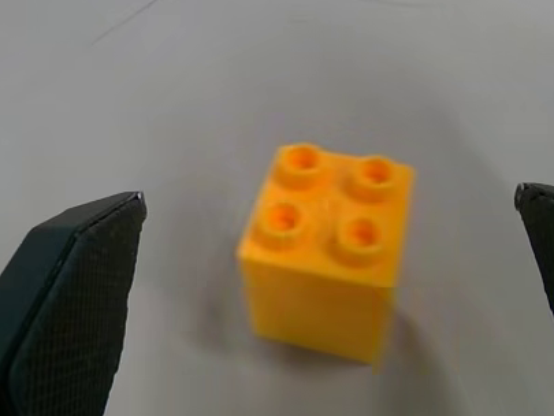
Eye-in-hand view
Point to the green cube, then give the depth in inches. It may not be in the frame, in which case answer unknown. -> unknown
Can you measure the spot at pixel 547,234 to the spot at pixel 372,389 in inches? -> 2 inches
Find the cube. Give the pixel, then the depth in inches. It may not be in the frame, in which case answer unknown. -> 328,251, 4 inches
